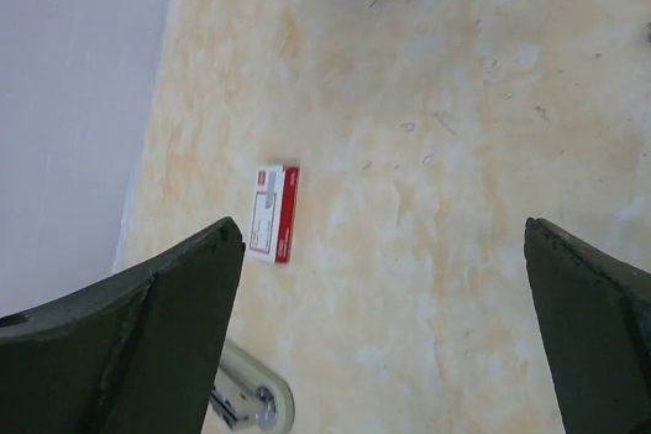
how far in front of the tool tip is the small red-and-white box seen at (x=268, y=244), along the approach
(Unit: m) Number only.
0.097
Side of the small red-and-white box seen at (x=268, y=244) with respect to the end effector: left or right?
left
